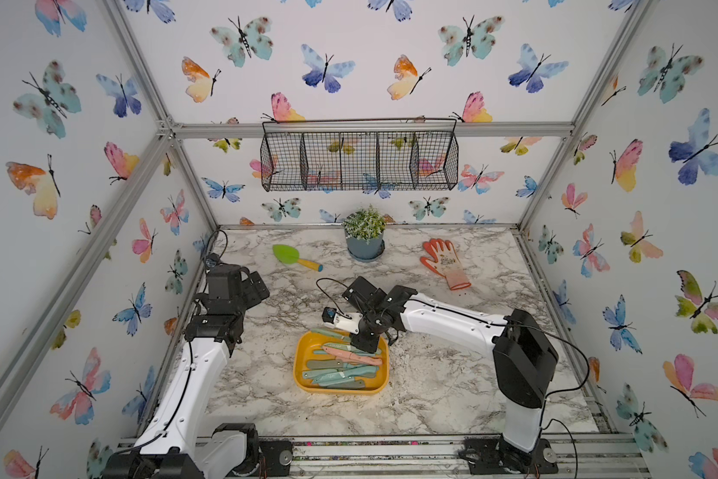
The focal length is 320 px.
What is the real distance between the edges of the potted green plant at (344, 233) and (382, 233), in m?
0.122
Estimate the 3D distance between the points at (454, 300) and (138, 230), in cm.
93.5
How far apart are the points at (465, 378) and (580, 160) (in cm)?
72.0
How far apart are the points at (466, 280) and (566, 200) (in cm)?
39.8
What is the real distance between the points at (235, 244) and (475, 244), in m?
0.869
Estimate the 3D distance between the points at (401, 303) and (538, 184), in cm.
82.0
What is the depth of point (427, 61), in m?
0.839
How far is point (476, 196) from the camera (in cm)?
118.0
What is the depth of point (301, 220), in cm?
125.8
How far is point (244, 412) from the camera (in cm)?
82.6
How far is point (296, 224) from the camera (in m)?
1.275
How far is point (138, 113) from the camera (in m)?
0.855
